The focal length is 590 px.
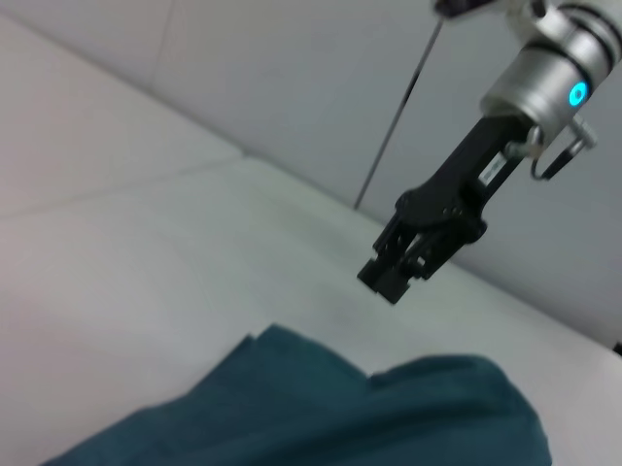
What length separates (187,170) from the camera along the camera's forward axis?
2.431 ft

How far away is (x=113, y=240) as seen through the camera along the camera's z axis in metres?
0.534

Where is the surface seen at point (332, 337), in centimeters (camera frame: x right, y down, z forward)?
(2.5, 9.1, 53.1)

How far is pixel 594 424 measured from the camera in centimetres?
57.2

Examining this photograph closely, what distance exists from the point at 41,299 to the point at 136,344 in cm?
7.6

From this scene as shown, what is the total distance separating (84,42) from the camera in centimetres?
96.8

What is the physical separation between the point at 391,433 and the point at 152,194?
1.301 feet

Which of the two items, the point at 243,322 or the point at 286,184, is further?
the point at 286,184

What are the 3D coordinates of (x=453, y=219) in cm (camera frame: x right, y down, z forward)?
(10.9, -1.2, 43.4)

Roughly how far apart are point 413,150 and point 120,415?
0.553 metres

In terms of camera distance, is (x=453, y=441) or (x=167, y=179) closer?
(x=453, y=441)

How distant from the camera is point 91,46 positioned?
965 mm

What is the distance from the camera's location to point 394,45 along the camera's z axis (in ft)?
2.533

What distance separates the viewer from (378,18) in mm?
771

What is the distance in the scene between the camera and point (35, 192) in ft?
1.822

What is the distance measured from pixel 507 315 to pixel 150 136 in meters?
0.512

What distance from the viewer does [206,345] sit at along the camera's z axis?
1.486 feet

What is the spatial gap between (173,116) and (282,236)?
1.092 feet

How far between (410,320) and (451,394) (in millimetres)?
245

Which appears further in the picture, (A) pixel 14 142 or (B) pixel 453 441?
(A) pixel 14 142

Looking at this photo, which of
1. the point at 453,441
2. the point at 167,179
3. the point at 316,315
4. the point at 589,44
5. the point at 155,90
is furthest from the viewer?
the point at 155,90

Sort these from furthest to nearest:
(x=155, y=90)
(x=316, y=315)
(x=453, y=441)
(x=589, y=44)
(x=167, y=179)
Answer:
(x=155, y=90), (x=167, y=179), (x=316, y=315), (x=589, y=44), (x=453, y=441)

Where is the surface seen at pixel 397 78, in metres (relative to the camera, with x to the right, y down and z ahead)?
(0.122, -0.209, 0.781)
